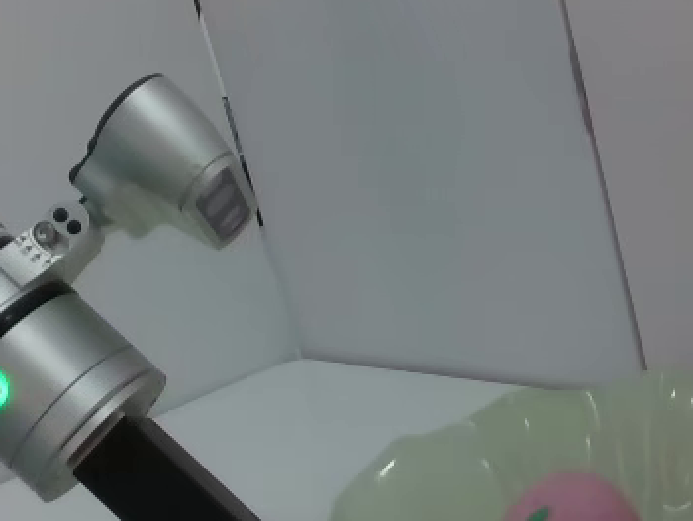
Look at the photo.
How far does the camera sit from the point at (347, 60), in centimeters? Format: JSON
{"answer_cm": 82.3}
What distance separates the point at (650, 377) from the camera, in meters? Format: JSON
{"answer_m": 0.565}
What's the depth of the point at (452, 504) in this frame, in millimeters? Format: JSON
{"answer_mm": 554}
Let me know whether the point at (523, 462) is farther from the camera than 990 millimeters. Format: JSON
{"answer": false}
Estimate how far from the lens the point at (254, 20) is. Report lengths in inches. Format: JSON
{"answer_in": 35.5}
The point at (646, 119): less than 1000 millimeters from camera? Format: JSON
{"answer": true}
